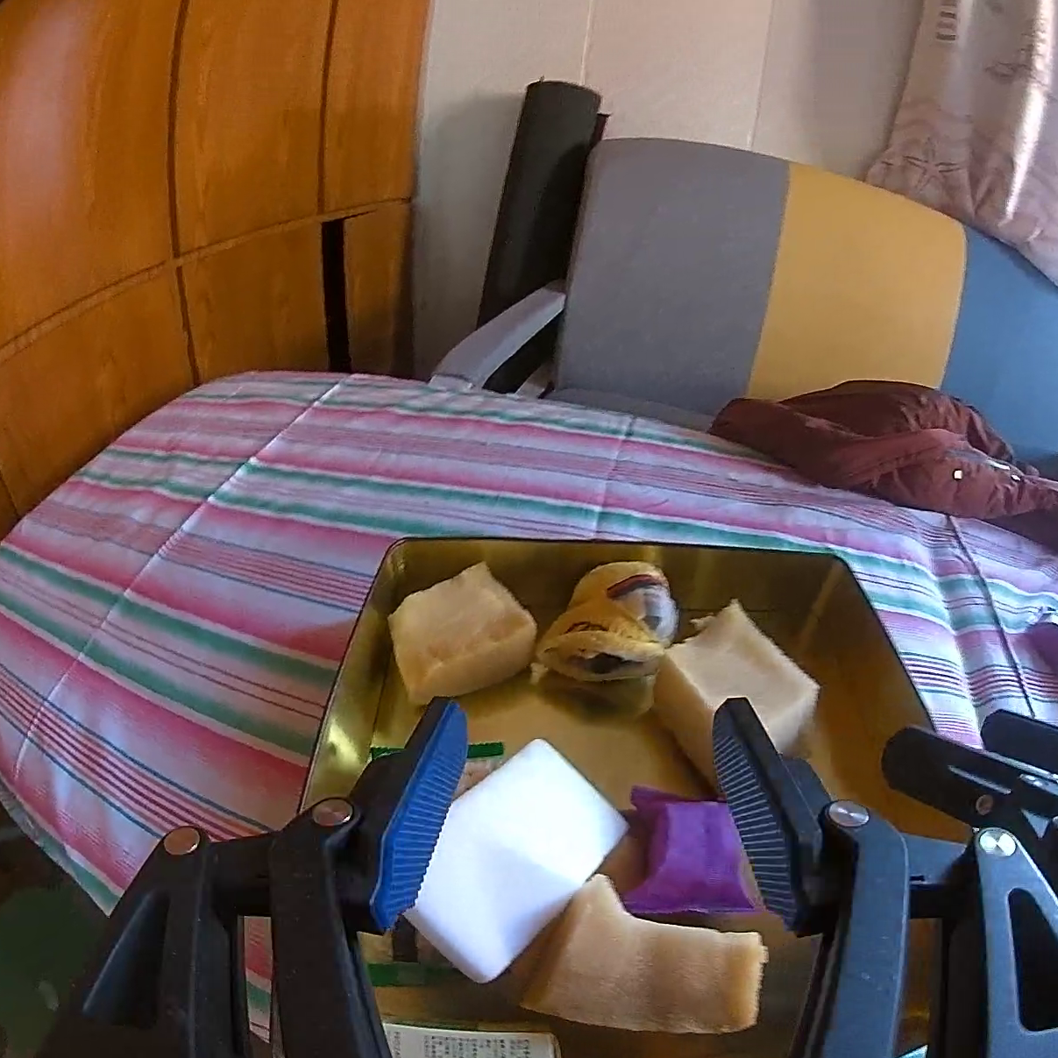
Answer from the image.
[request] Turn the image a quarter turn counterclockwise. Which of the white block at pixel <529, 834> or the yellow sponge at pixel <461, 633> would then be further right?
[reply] the white block
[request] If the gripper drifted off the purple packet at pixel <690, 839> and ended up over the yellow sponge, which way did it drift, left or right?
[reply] left
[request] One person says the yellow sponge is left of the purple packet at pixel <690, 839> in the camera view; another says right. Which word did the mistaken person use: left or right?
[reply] right
